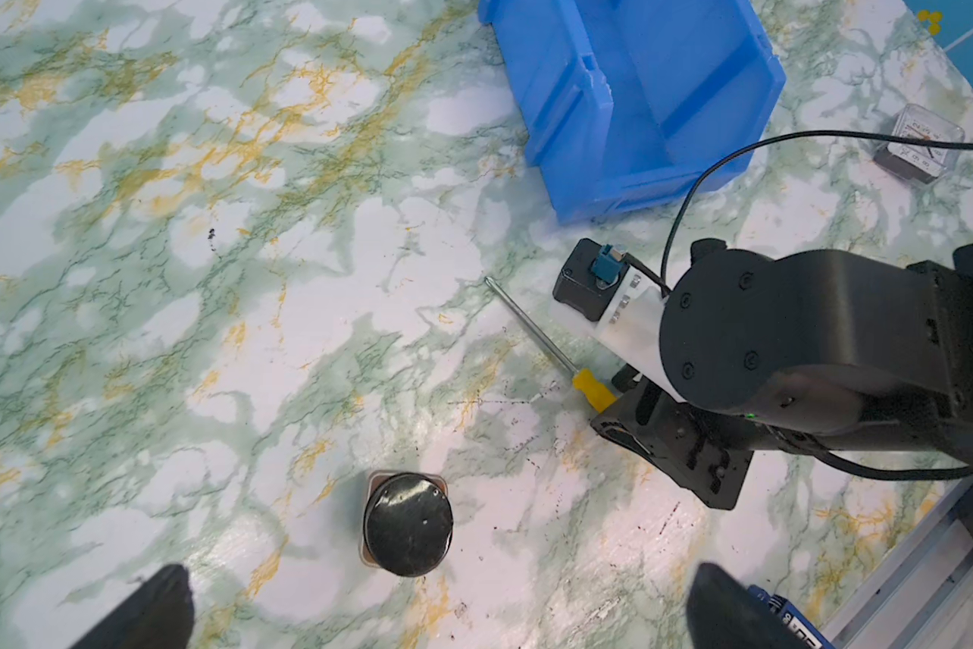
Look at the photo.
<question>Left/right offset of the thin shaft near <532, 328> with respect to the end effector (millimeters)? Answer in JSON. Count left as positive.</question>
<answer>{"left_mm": -84}</answer>
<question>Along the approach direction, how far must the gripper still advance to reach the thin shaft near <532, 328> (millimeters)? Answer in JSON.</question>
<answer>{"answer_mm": 280}</answer>
